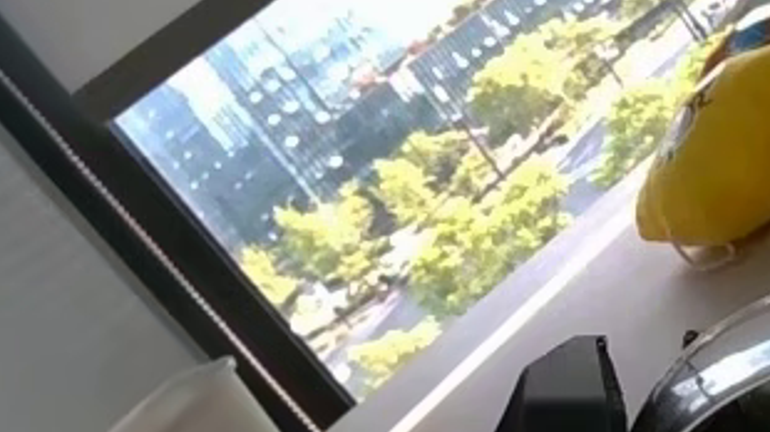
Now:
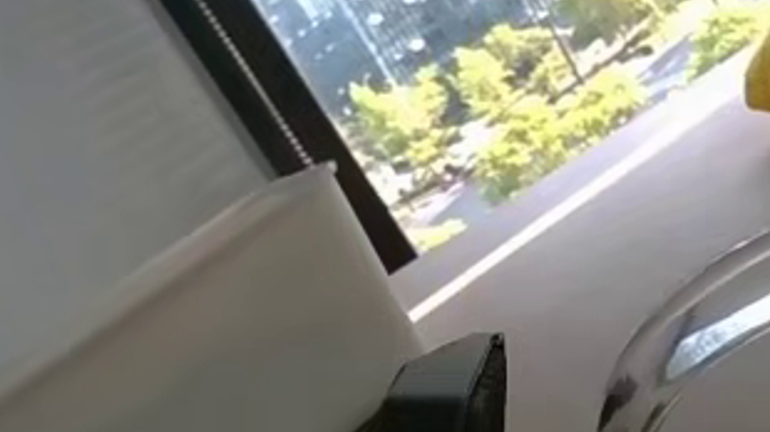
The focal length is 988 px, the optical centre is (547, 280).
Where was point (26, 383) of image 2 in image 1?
out of view
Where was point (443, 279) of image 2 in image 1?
[374, 423]
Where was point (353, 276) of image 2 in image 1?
out of view
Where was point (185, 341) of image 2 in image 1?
out of view
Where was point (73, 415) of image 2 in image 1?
out of view
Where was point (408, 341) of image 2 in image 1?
out of view
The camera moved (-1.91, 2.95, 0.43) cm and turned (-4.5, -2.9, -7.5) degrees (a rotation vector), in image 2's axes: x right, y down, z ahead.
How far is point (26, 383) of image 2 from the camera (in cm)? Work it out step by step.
In image 1: out of view, so can't triangulate
Depth: about 29.9 cm
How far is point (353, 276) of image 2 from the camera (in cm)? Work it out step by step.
In image 1: out of view, so can't triangulate
Depth: about 36.9 cm
